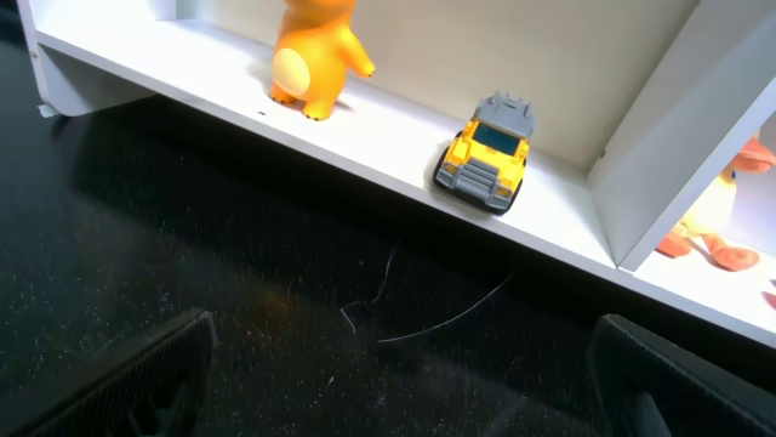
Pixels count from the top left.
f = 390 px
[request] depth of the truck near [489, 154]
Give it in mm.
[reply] 279 mm
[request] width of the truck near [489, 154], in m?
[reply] 0.05 m
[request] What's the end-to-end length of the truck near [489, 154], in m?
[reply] 0.09 m
